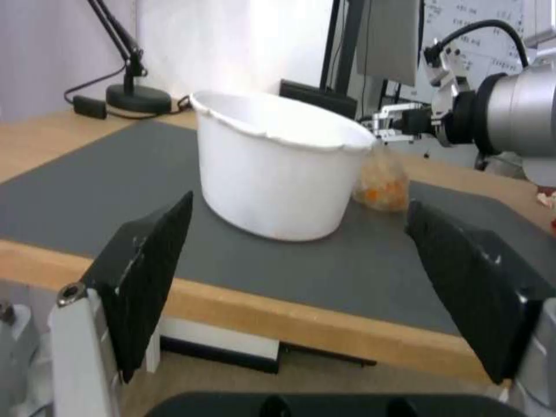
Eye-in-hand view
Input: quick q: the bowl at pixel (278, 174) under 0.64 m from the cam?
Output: yes
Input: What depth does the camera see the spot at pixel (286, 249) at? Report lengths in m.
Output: around 0.323 m
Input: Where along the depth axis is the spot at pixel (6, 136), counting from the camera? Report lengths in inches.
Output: around 15.7 in
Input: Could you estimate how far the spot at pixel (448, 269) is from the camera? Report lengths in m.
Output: around 0.104 m
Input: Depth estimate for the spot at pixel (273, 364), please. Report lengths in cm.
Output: around 120.9 cm
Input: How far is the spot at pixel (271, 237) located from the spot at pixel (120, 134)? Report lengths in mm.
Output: around 341 mm
